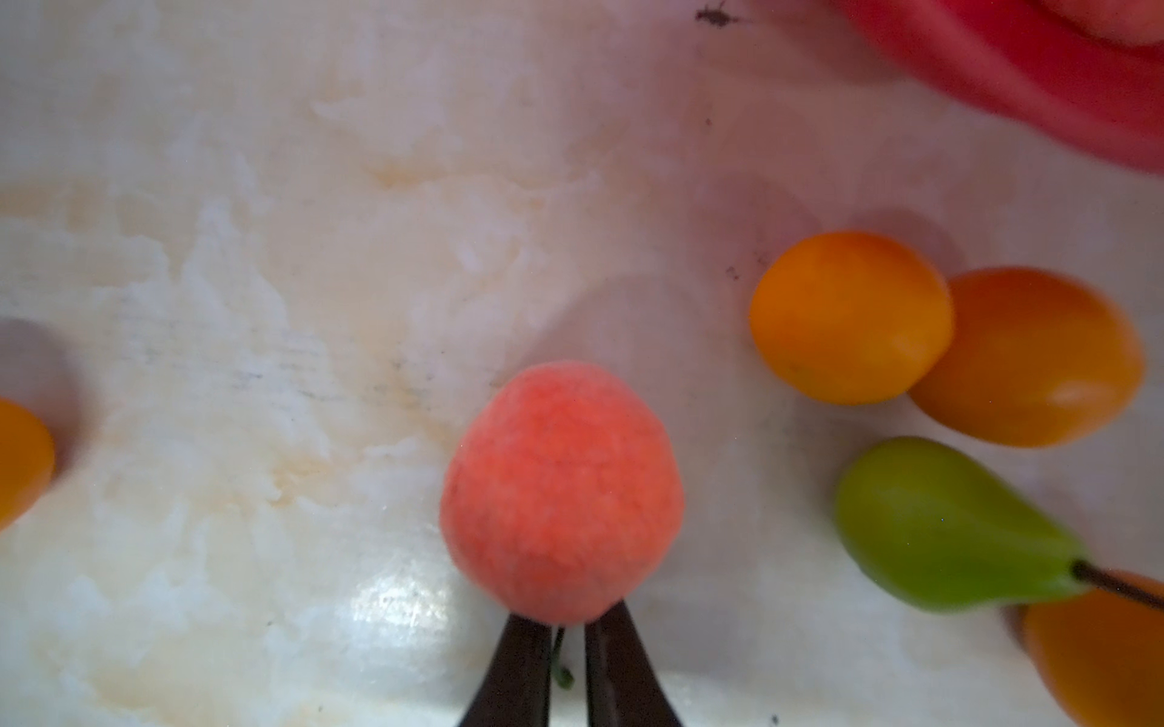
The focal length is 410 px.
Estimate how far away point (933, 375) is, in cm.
7.9
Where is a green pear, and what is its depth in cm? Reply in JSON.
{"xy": [944, 522], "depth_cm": 7.2}
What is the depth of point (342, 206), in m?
0.10
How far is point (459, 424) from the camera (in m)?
0.10
